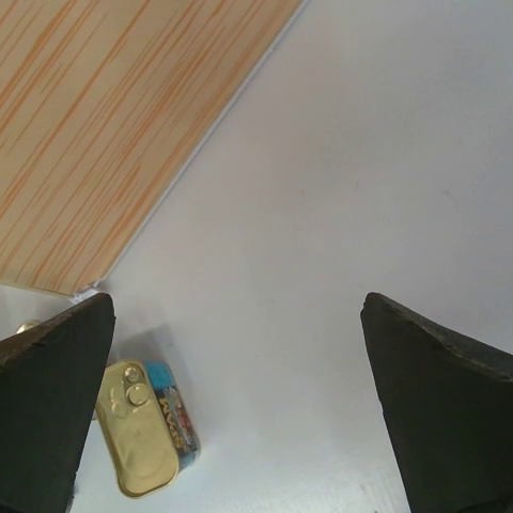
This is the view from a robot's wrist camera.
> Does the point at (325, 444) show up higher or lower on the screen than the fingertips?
lower
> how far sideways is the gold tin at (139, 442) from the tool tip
7.7 cm left
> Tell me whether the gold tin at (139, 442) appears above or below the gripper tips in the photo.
below
